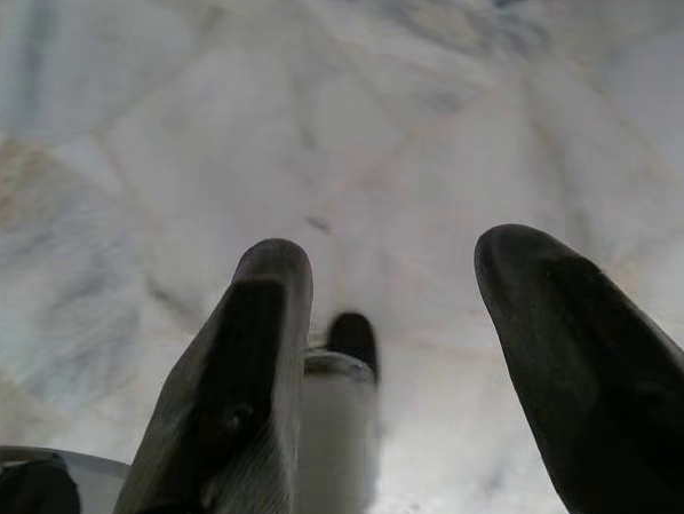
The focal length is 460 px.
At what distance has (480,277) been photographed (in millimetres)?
100

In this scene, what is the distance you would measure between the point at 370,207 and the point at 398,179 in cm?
5.6

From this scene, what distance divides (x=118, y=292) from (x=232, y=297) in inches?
26.59

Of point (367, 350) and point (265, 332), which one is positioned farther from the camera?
point (367, 350)

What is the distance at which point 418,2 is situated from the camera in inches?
26.30

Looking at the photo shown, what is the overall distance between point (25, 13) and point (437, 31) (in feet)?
2.491

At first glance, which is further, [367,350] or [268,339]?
[367,350]

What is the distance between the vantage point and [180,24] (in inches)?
31.93

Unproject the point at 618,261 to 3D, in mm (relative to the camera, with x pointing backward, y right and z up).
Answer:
(-612, 365, -6)

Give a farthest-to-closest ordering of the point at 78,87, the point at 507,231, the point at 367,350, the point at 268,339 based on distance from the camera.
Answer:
the point at 78,87, the point at 367,350, the point at 507,231, the point at 268,339

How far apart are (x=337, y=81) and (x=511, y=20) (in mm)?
263

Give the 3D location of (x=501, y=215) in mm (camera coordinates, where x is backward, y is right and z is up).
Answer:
(-630, 217, 56)

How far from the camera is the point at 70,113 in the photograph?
81.2 centimetres

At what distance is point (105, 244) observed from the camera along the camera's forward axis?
0.686 m

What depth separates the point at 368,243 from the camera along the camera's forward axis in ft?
2.116

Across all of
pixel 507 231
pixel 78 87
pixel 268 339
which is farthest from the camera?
pixel 78 87

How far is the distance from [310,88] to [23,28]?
1.959 feet

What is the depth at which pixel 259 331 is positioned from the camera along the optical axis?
6.5 cm

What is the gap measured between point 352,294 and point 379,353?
8.6 cm

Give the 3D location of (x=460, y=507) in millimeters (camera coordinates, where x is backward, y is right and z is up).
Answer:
(-610, 155, -327)

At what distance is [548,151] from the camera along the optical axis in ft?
2.078

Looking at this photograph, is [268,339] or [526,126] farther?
[526,126]

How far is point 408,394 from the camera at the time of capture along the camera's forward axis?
62.4 cm
